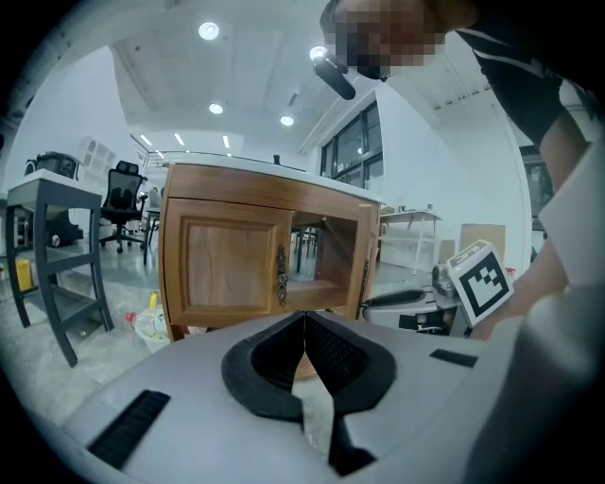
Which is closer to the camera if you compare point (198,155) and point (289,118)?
point (198,155)
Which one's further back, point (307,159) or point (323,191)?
point (307,159)
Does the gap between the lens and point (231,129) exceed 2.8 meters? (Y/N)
Y
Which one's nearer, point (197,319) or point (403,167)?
point (197,319)
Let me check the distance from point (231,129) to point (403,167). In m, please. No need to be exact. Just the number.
6.8
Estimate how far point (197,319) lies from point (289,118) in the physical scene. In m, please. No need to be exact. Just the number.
6.6
